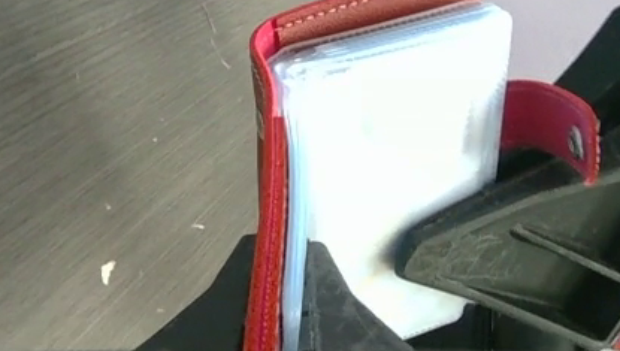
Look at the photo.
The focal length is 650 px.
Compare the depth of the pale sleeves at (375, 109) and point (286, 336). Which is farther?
the pale sleeves at (375, 109)
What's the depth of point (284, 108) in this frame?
13.7 centimeters
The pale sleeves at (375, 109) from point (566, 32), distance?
59.0 centimeters
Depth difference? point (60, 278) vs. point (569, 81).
3.4 centimeters
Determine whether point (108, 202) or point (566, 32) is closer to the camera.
point (108, 202)
